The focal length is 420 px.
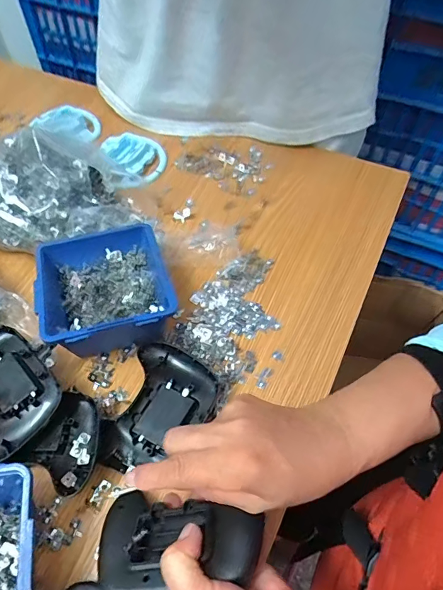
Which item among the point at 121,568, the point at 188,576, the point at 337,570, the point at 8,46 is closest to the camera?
the point at 188,576

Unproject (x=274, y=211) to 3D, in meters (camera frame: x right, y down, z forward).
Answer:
(0.063, -0.096, 0.553)

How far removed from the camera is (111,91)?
65.4 cm

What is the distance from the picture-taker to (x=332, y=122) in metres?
0.62

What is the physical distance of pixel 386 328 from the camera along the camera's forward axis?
1.19 m

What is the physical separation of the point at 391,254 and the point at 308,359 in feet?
2.34

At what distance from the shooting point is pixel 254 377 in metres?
0.40

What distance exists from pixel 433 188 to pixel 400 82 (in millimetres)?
233

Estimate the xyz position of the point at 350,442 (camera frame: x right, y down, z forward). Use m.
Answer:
(0.083, 0.098, 0.264)

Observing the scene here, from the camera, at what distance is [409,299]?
3.538 ft

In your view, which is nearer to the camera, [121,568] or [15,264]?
[121,568]

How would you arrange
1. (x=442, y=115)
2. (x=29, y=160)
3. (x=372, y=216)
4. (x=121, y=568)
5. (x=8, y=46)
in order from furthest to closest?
(x=8, y=46) → (x=442, y=115) → (x=372, y=216) → (x=29, y=160) → (x=121, y=568)

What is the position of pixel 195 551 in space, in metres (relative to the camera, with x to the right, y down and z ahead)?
(-0.016, 0.158, 0.232)

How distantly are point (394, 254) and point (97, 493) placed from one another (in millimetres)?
912

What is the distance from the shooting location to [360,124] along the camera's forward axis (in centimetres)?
63.8

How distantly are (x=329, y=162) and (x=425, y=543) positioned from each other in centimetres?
50.0

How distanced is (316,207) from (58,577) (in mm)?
494

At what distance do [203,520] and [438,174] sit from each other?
2.861ft

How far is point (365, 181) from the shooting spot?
0.60 meters

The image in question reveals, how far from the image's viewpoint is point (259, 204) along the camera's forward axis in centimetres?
55.4

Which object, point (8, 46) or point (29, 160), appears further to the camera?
point (8, 46)

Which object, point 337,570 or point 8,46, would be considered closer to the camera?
point 337,570

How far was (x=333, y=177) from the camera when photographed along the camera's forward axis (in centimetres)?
60.5
